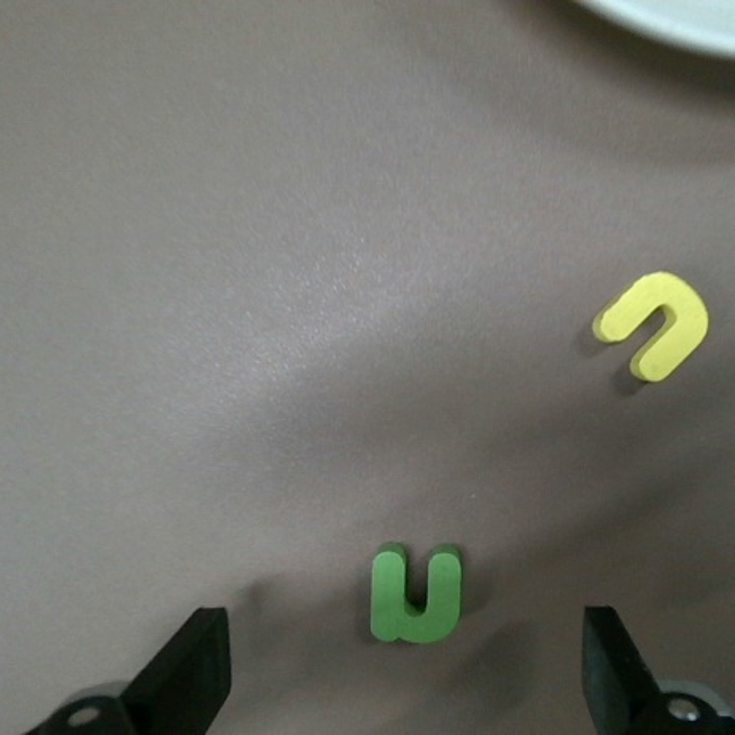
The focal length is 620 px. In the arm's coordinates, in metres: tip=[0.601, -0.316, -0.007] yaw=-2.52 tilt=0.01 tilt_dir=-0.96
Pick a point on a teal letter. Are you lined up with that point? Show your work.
Teal letter: pixel (396, 619)
Where the gripper would land: (407, 622)
Error right in the image ≈ -0.002 m
Error up in the image ≈ 0.004 m
Image right, in the arm's axes = (cos(yaw), sin(yaw)) = (cos(-2.52), sin(-2.52)) = (-0.813, -0.582)
Image up, in the arm's axes = (-sin(yaw), cos(yaw)) = (0.582, -0.813)
Move = error right × image right + error up × image up = -0.002 × (-0.813, -0.582) + 0.004 × (0.582, -0.813) = (0.004, -0.002) m
New position = tip + move = (0.601, -0.316) + (0.004, -0.002) = (0.605, -0.318) m
Length of the move = √(0.004² + (-0.002)²) = 0.004 m
Lined up (within 0.02 m)? 0.004 < 0.02, so yes
